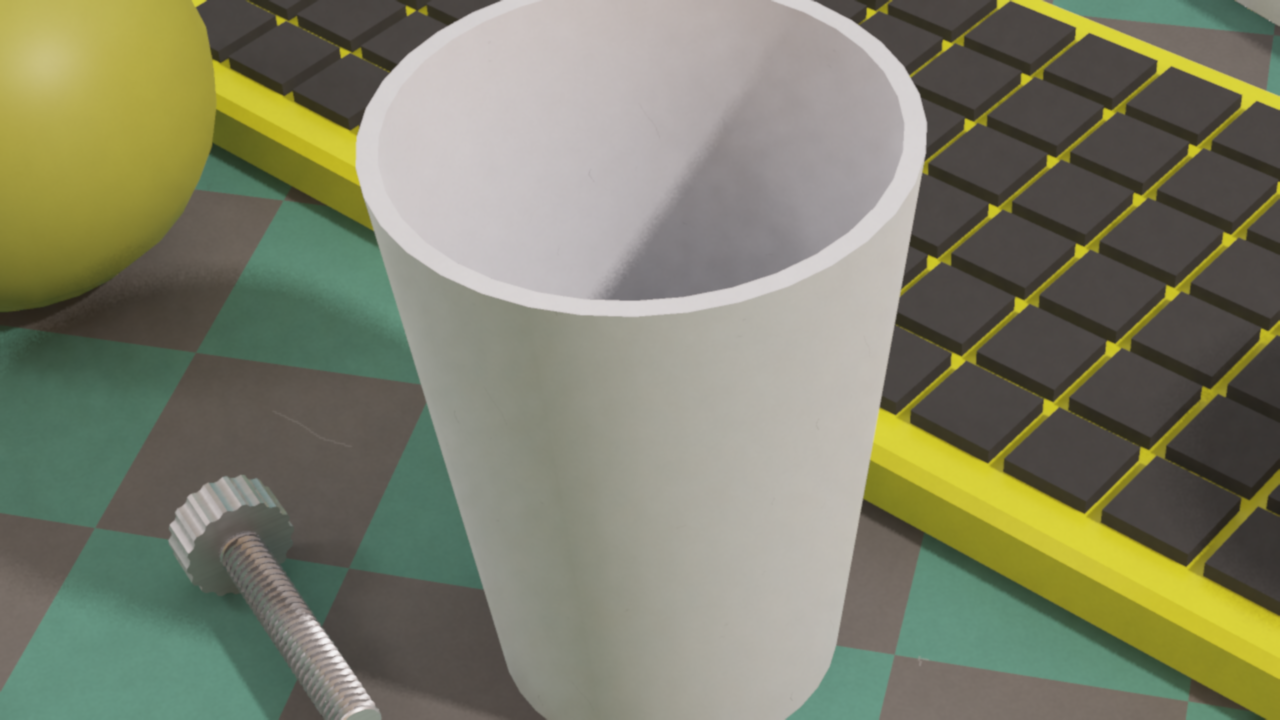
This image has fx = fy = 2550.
Seen from the camera, the cup located at <658, 420> lies at a depth of 33.7 cm.
The distance from the cup located at <658, 420> to the bolt located at <247, 561> is 10.6 cm.
Along the camera's viewing axis, the surface at <919, 607> is 41.8 cm out.
Going straight from the surface at <949, 465> to the surface at <781, 253> covers 5.2 cm.
The bolt located at <247, 561> has a depth from the camera of 41.5 cm.
From where the picture was taken, the surface at <1177, 321> is about 44.2 cm away.
The z-distance from the camera to the surface at <775, 217> is 39.3 cm.
